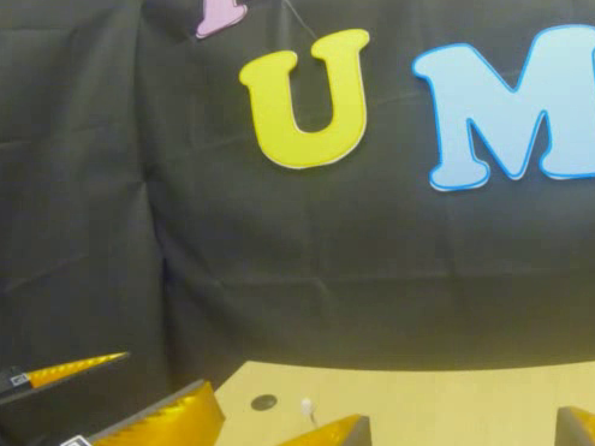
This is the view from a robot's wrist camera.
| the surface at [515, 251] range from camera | 0.575 meters |
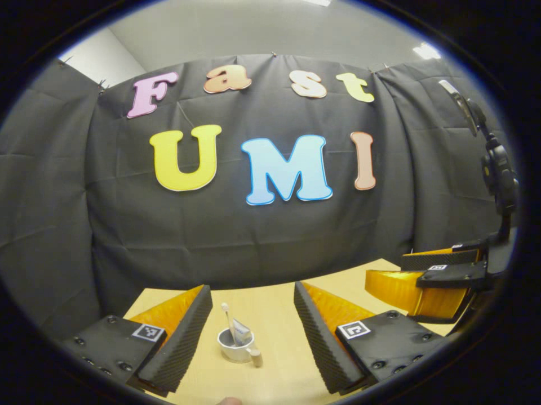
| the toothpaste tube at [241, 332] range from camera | 0.308 meters |
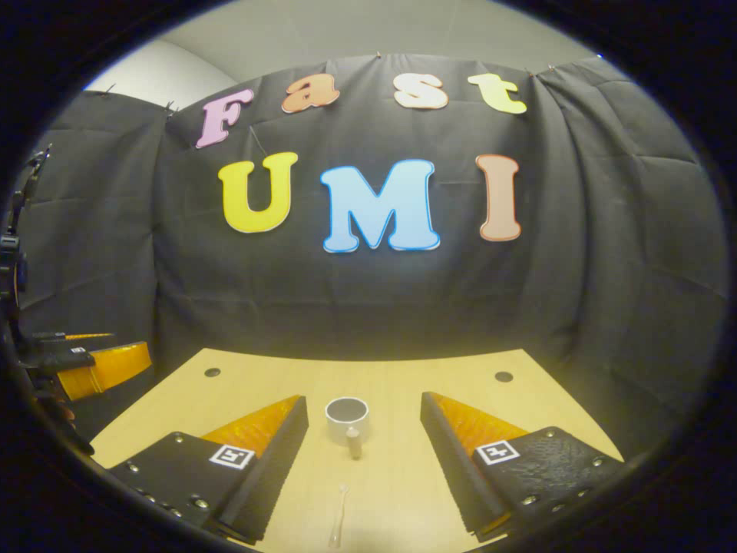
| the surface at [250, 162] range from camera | 0.771 meters |
